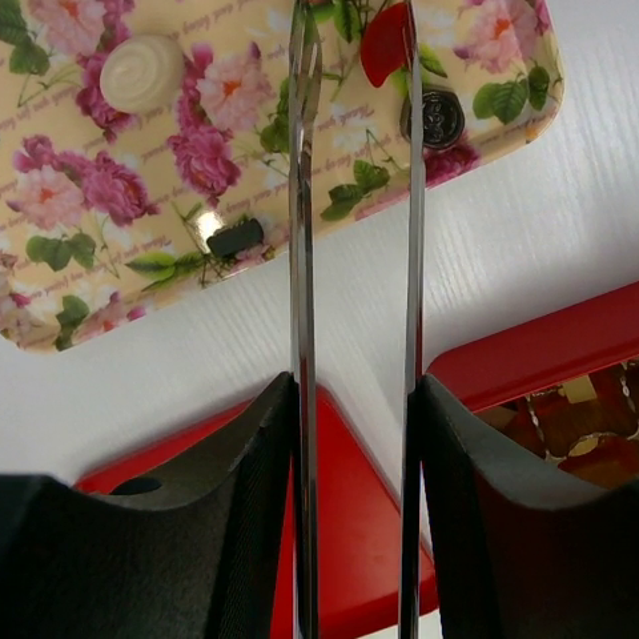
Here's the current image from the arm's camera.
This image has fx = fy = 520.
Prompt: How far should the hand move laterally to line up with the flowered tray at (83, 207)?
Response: Left: 0.134 m.

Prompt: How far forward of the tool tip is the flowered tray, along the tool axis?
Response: 0.124 m.

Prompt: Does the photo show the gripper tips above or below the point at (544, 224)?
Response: Below.

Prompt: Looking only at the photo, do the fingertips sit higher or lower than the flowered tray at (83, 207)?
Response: Lower.

